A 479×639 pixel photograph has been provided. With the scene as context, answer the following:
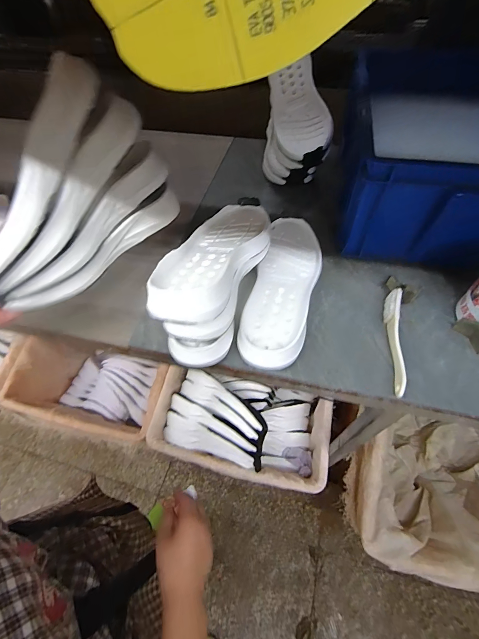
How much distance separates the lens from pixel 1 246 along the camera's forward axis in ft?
1.037

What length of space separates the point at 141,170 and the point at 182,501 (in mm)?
457

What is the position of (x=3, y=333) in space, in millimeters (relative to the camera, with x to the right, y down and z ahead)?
(-896, 54, 1144)

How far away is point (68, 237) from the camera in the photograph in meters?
0.353

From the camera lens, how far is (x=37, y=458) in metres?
1.263

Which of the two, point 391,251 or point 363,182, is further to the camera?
point 391,251

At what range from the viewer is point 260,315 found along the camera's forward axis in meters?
0.430

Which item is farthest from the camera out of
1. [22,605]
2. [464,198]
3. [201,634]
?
[464,198]

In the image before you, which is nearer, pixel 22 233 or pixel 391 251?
pixel 22 233

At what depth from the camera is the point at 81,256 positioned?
0.369 meters

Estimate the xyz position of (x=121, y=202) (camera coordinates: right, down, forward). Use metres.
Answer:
(-0.159, -0.159, 0.406)

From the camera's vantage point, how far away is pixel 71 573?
0.381 m

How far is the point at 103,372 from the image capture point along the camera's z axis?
3.485 ft

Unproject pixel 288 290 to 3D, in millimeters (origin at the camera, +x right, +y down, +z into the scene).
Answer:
(74, -44, 458)

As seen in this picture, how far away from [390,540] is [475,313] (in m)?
0.559

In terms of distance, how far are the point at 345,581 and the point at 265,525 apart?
0.988 feet

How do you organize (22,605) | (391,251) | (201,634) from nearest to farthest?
(22,605), (201,634), (391,251)

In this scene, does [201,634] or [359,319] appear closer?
[201,634]

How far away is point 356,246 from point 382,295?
0.307ft

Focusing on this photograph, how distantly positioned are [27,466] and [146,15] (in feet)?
5.205

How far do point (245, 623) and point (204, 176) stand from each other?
1319 mm

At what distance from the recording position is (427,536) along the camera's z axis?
2.398ft

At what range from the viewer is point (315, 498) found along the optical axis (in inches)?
44.45
